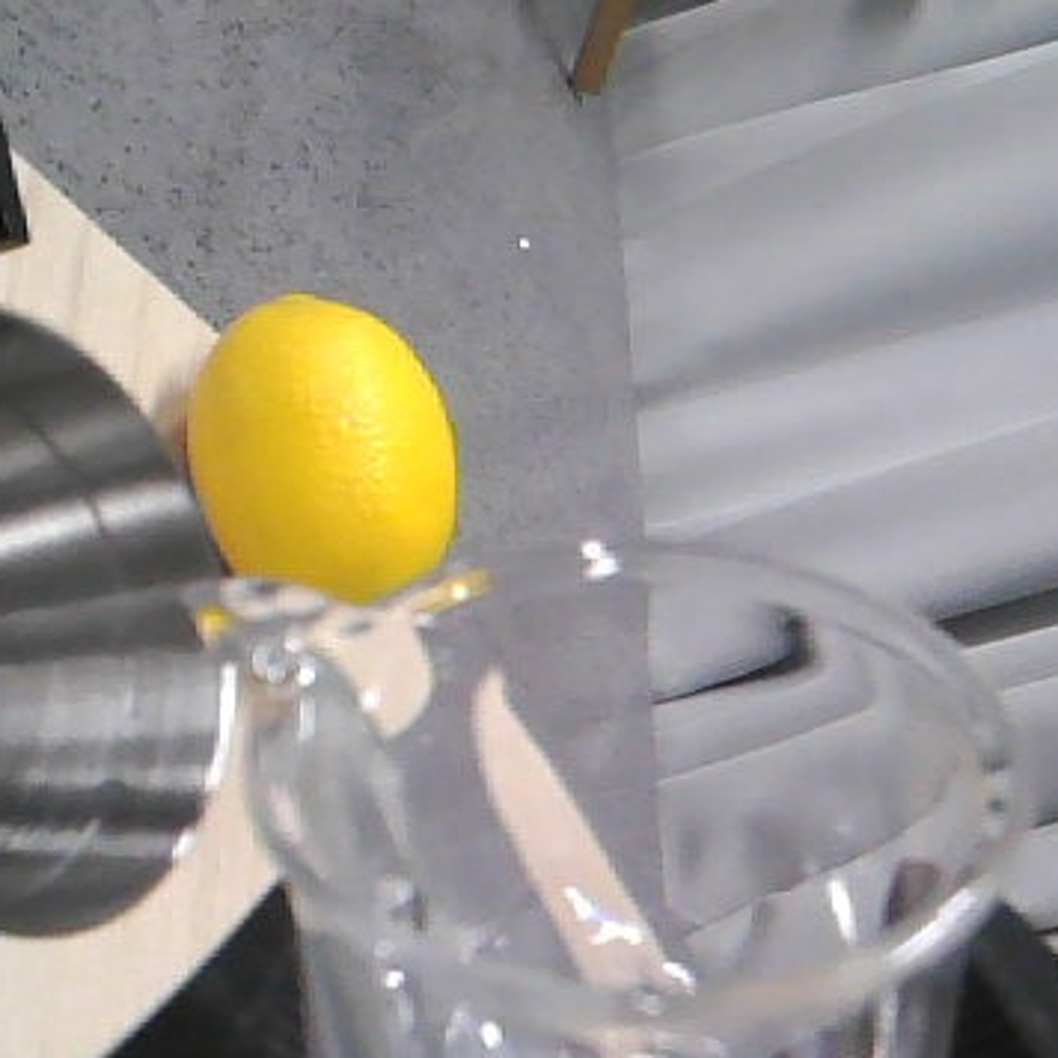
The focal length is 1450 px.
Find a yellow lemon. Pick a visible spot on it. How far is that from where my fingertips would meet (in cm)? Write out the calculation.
Where the fingertips would meet: pixel (643, 975), depth ≈ 11.7 cm
Yellow lemon: pixel (322, 465), depth ≈ 33.8 cm
Forward = object depth - fingertip depth = 33.8 - 11.7 = 22.1 cm
Right of the fingertips ≈ -7.3 cm
Down from the fingertips ≈ -5.8 cm
Total distance = sqrt(forward^2 + right^2 + down^2) = sqrt(22.1^2 + (-7.3)^2 + (-5.8)^2) = 24.0 cm
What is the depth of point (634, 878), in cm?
12.4
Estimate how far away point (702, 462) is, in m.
0.800
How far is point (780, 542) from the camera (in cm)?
74.7
